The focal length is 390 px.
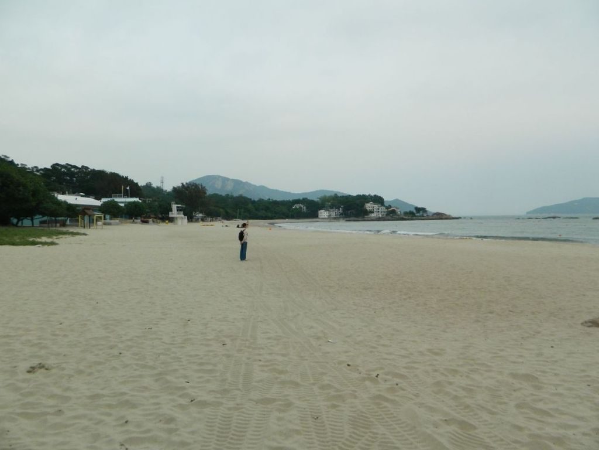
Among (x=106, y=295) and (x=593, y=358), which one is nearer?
(x=593, y=358)

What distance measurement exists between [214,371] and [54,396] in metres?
1.56

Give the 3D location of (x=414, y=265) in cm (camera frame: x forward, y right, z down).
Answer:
(1445, 430, 152)

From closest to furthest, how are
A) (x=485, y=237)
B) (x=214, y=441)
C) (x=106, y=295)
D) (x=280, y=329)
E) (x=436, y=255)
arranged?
(x=214, y=441) < (x=280, y=329) < (x=106, y=295) < (x=436, y=255) < (x=485, y=237)

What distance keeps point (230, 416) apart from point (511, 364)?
3.60 metres

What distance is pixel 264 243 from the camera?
26.4 meters

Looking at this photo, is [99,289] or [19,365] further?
[99,289]

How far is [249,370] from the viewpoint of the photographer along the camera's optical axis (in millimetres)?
4527

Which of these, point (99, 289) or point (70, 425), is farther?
point (99, 289)

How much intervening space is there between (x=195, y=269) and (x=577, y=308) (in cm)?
1049

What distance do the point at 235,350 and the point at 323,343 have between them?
4.20ft

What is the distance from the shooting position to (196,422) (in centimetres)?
333

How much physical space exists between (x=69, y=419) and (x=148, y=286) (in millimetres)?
6574

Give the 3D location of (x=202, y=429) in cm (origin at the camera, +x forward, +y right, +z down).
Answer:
(323, -81, 170)

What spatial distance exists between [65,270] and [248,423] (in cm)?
1042

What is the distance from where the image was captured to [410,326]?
22.0ft

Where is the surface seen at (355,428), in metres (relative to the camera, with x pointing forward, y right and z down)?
(3.33, 0.49, 1.74)

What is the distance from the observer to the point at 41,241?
65.9ft

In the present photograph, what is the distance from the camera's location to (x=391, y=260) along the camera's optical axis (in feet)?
52.8

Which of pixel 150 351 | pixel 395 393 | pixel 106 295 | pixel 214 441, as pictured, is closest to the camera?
pixel 214 441

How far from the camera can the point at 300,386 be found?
4.12 m

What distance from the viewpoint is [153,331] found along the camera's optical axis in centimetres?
595

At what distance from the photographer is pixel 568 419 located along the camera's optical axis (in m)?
3.51
